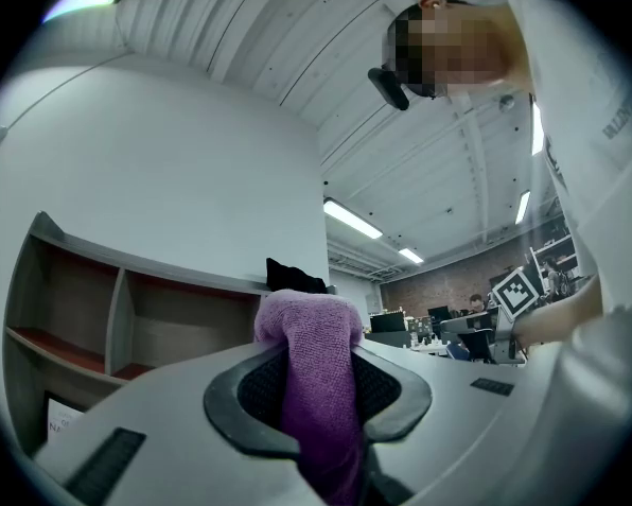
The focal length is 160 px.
### Next: the cloth near 314,394 or point 276,290, which is closer to the camera?
cloth near 314,394

### hey which is further back, point 393,182 or point 205,153
point 393,182

### Figure out whether point 385,301 or point 380,131 is nearer the camera.
point 380,131

